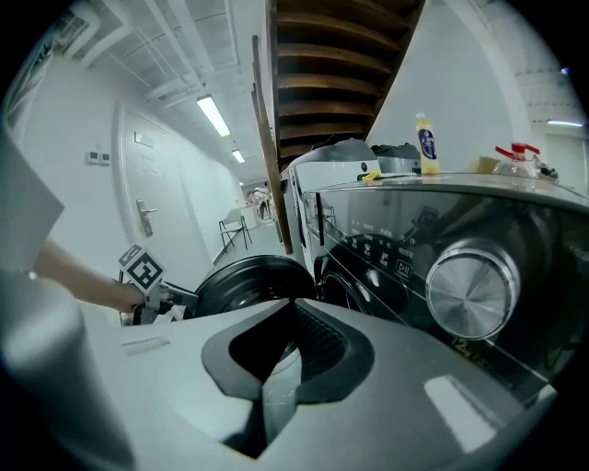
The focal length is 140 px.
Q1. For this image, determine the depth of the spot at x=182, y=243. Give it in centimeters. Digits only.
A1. 147.1

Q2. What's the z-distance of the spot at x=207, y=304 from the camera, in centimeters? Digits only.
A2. 28.4

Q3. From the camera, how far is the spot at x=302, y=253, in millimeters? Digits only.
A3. 1045

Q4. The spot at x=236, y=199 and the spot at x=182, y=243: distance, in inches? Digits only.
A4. 101.6

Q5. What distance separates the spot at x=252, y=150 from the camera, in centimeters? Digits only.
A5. 358.3

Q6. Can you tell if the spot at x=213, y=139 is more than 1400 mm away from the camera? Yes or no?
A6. Yes.

